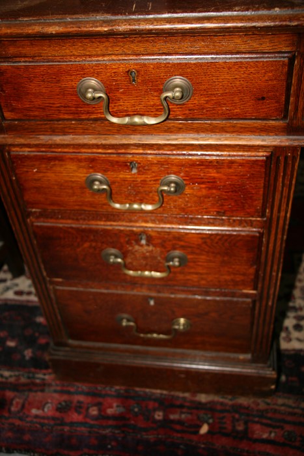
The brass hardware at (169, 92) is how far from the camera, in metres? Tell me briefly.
Somewhere near 0.864m.
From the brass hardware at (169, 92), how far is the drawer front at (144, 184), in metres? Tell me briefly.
0.157m
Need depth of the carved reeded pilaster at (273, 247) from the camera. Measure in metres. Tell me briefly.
1.006m.
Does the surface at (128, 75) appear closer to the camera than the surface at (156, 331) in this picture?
yep
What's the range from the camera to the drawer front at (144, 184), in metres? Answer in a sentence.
It's roughly 0.972m from the lens.
